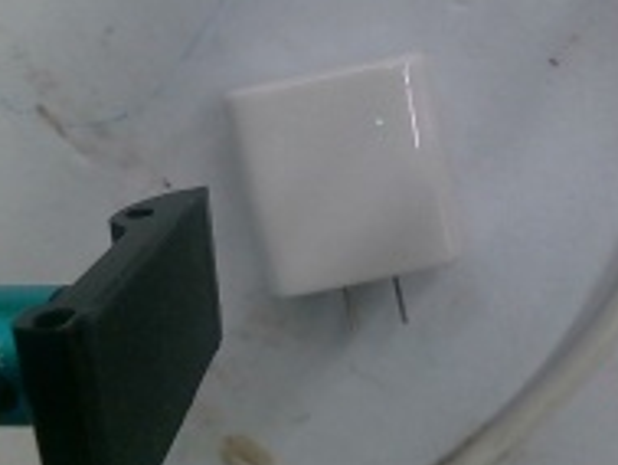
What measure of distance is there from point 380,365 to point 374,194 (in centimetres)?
5.3

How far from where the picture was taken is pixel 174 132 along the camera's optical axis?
189mm

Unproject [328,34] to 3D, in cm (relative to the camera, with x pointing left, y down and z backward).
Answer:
(-0.5, -5.0, -17.9)

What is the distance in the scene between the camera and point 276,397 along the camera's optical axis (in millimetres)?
202

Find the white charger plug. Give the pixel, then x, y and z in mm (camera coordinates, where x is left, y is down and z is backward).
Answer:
[348,171], at (-10, -14, -169)

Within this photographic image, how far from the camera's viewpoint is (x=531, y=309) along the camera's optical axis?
0.188 meters

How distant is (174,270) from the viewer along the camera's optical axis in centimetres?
9.8

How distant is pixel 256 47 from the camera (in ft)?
0.598

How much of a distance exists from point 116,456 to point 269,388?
124mm

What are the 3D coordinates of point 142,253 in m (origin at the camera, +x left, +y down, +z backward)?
(0.020, 0.003, -0.090)

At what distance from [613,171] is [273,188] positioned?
8.9 cm

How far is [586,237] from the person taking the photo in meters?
0.182

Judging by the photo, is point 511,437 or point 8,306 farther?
point 511,437

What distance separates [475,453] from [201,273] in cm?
11.9

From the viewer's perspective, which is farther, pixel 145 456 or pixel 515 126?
pixel 515 126

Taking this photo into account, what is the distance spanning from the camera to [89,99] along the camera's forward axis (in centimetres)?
19.0

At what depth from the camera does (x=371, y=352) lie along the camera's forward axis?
7.73 inches

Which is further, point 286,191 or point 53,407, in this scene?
point 286,191
